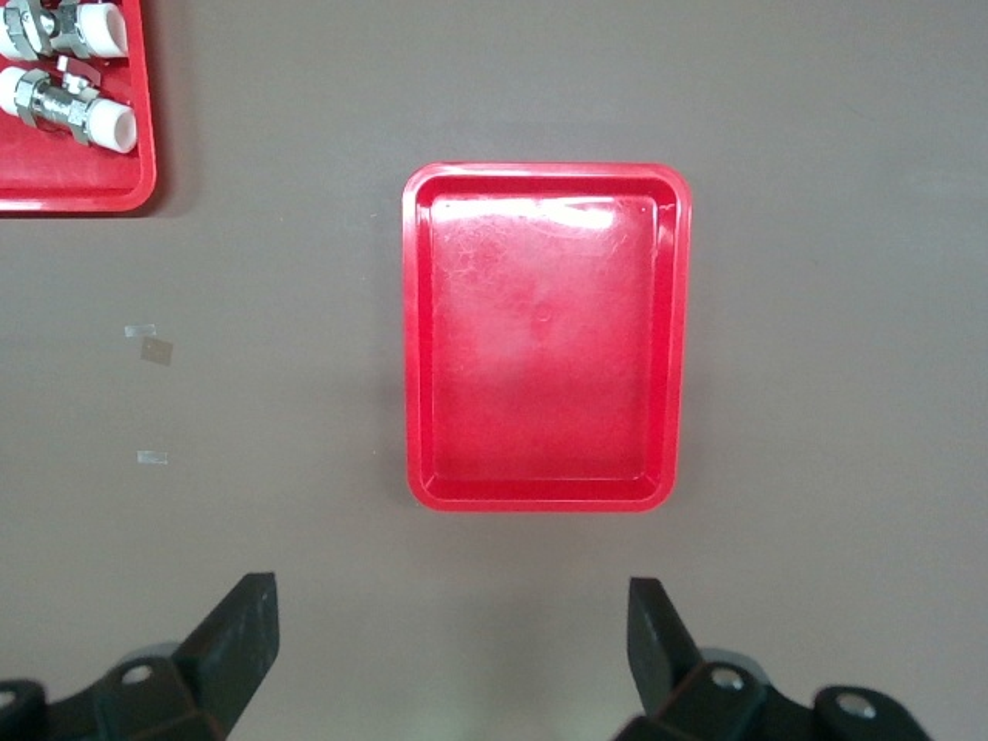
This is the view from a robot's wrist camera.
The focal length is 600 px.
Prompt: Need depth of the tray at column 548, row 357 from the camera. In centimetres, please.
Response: 59.4 centimetres

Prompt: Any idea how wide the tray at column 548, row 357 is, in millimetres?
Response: 265 millimetres

